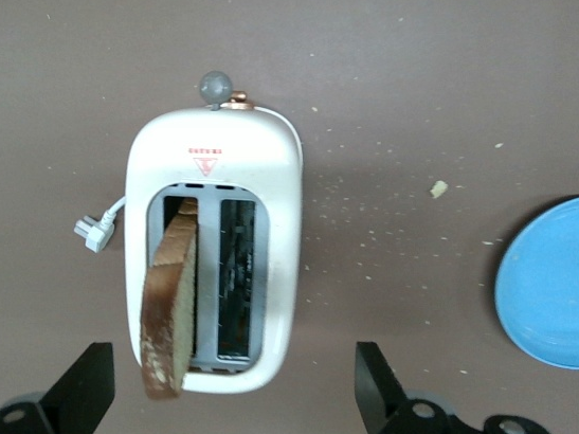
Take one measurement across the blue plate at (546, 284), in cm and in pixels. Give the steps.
Physical size ≈ 16.9 cm
Edges: (546, 212), (546, 362)
Apparent size = 362 − 212 = 150 px
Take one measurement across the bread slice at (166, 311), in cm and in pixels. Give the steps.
Physical size ≈ 11.3 cm
Edges: (164, 398), (170, 222)
Apparent size = √((170 − 164)² + (398 − 222)²) = 176 px
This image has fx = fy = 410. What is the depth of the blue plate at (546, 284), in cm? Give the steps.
Depth = focal length × physical size / apparent size = 410 × 16.9 / 150 = 46.2 cm
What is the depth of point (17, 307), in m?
0.50
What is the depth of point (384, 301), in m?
0.47
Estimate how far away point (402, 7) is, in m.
0.40
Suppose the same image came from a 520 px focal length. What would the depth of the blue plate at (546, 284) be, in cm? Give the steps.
Depth = focal length × physical size / apparent size = 520 × 16.9 / 150 = 58.6 cm
